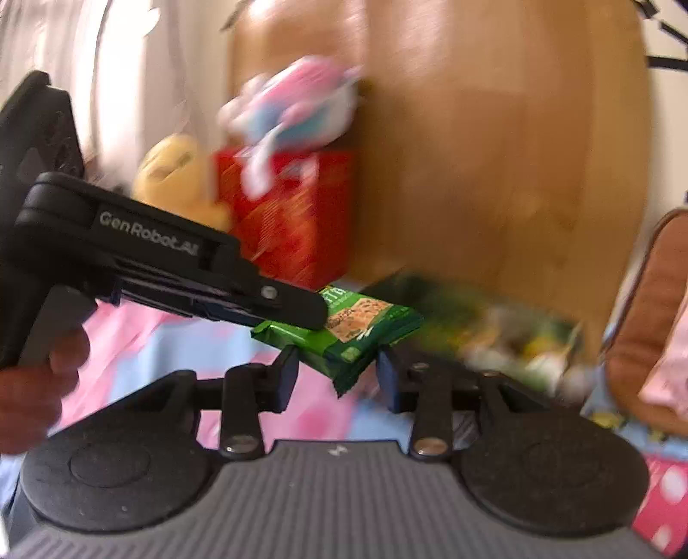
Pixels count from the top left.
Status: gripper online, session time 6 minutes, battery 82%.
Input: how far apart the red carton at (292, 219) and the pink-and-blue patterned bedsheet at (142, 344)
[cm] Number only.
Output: 25.8
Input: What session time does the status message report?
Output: The status message reports a session time of 6 minutes.
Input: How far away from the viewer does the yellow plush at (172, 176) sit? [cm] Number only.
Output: 39.9
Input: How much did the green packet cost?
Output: The photo can't show what the green packet cost.
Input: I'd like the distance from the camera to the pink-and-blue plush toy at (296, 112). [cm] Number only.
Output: 35.9
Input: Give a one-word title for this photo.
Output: Gripping
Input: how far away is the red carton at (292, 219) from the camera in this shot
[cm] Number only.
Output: 43.7
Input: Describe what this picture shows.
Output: A black gripper holds a small green packet above a pink and blue patterned bedsheet, with plush toys, a red box and an open container of items blurred in the background.
